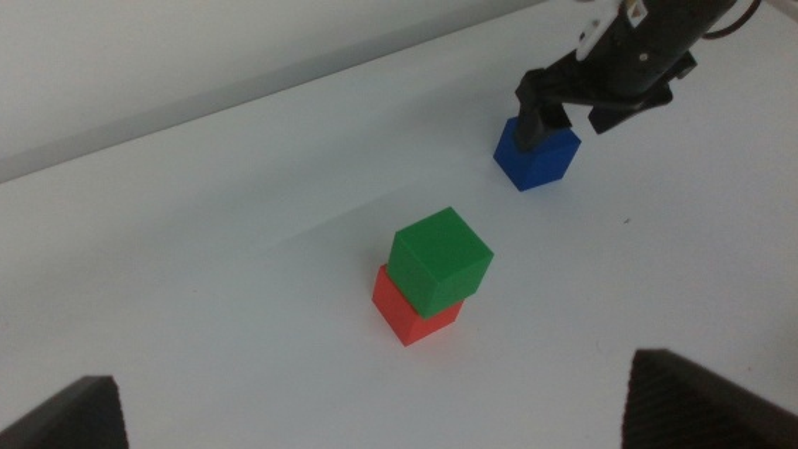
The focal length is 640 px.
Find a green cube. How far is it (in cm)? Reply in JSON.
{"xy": [442, 257], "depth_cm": 43.0}
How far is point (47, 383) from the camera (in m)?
0.451
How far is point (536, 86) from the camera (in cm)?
52.8
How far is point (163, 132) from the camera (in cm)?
60.9
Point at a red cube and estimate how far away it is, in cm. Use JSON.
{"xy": [408, 307], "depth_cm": 46.5}
